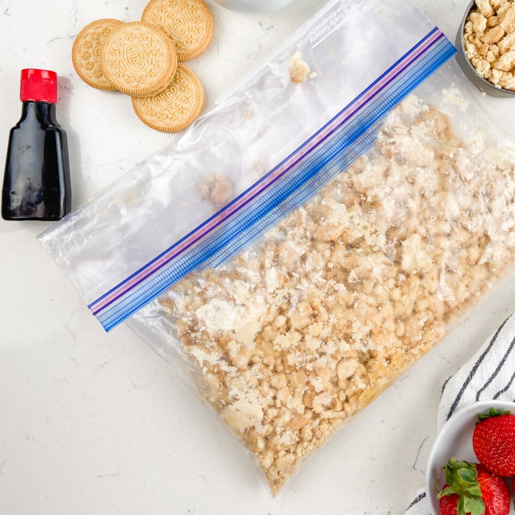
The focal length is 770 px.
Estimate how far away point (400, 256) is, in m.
0.468
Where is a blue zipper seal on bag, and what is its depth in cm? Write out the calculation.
Position in the image: (279, 184)
Edge pixels: (105, 325), (451, 46)
Apparent span = √((451 - 105)² + (325 - 46)²) = 444 px
Real span ≈ 27.1 cm
Distance = focal length × real span / apparent span = 770 × 27.1 / 444 = 47.0 cm
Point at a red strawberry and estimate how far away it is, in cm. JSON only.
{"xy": [472, 501], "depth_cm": 42.2}
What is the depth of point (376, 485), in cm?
50.8
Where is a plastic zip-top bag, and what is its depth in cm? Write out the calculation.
Position in the image: (313, 226)
Edge pixels: (157, 348), (478, 100)
Apparent span = √((478 - 157)² + (348 - 100)²) = 406 px
Real span ≈ 24.7 cm
Distance = focal length × real span / apparent span = 770 × 24.7 / 406 = 46.8 cm
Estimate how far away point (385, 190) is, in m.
0.469
